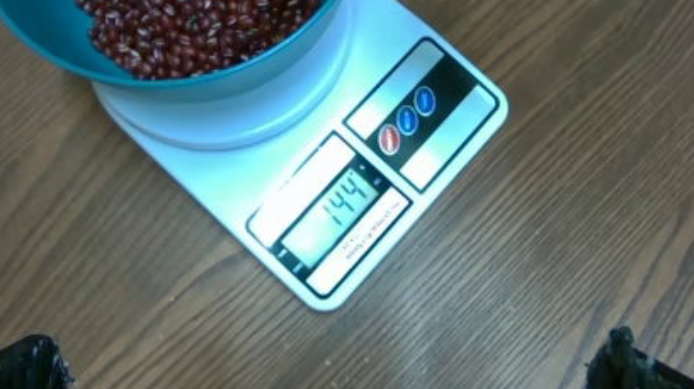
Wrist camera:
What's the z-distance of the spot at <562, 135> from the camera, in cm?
Seen from the camera, the spot at <562, 135> lies at a depth of 30.6 centimetres.
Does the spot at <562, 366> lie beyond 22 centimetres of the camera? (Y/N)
Y
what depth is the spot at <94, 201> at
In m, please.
The spot at <94, 201> sits 0.299 metres from the camera.
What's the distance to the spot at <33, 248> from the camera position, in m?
From where the picture was taken, the spot at <33, 248> is about 0.293 metres away.
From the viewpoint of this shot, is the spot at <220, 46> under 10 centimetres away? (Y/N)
N
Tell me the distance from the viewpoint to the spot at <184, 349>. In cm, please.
The camera is separated from the spot at <184, 349> by 28.2 centimetres.
